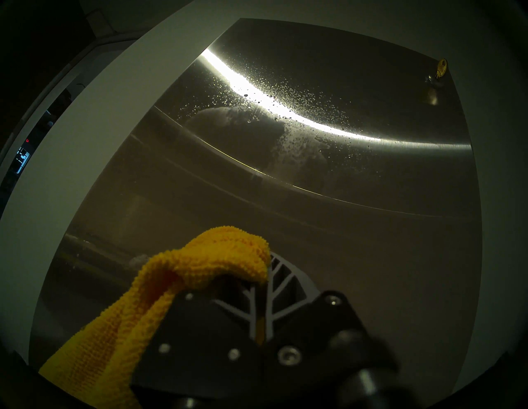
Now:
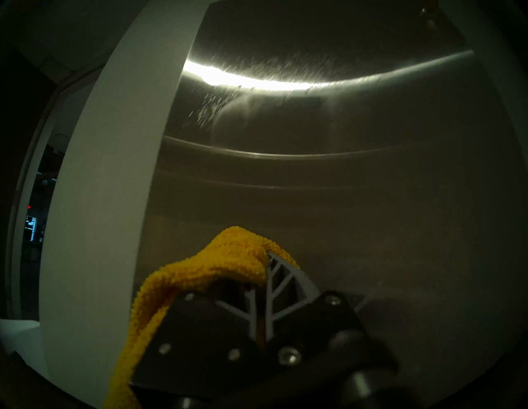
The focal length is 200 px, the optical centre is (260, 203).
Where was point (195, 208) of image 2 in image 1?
[148, 175]
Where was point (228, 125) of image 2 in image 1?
[208, 116]
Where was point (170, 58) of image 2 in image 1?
[198, 47]
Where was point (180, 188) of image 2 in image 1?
[144, 154]
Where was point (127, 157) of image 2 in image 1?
[123, 118]
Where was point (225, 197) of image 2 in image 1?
[176, 174]
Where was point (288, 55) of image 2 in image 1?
[287, 77]
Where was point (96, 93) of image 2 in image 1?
[125, 53]
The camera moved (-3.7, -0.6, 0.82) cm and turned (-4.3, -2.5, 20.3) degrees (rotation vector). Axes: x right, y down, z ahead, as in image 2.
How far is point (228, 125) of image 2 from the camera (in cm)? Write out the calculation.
In image 1: (208, 116)
Lens distortion: small
Corrected for the turn = (208, 116) rotated by (4.3, 2.5, -20.3) degrees = (186, 122)
Parallax in x = 186 − 228 = -42 px
Pixels from centre = 186 − 260 = -74 px
Depth = (focal length × move right − pixels from centre × move ahead) / parallax = (200 × (-3.7) − (-74) × 0.82) / (-42) = (-740 − (-60.68)) / (-42) = -679.32 / (-42) = 16.2 cm
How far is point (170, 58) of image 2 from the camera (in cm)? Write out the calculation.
In image 1: (198, 47)
Lens distortion: too large to triangulate
Estimated depth ≈ 28.5 cm
